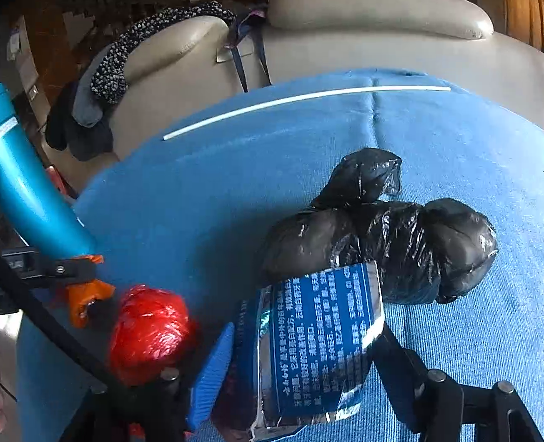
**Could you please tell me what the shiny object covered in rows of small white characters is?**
It appears to be a shiny plastic packet or wrapper with printed text on it.

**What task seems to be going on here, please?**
Picking up wrappers from a table

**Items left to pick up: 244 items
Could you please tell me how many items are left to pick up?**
244 items

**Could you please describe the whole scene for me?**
A table covered with a blue cloth holds several crumpled items, including shiny black plastic bundles, a red one and an orange one. A shiny packet with rows of white printed characters is in the foreground near the dark parts of a gripper. Behind the table is a pale sofa with some clothing draped over it.

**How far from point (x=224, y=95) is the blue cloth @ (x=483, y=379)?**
~74.9 centimeters

